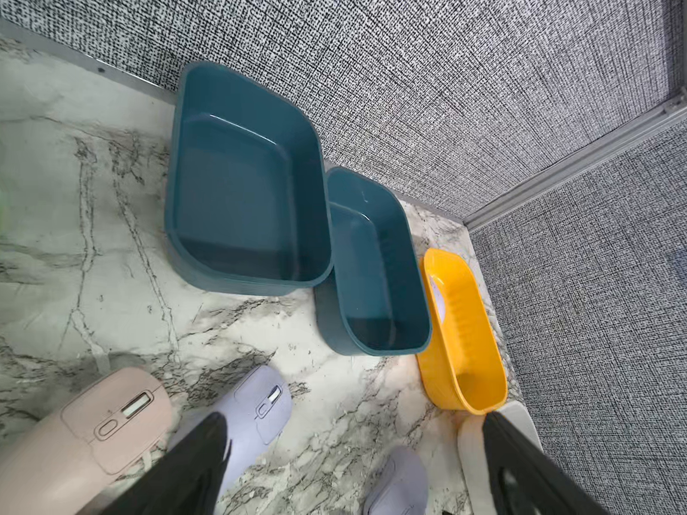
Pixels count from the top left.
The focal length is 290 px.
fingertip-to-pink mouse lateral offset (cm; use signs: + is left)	16.8
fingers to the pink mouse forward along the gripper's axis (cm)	3.1
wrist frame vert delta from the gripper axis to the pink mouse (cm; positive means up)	-8.2
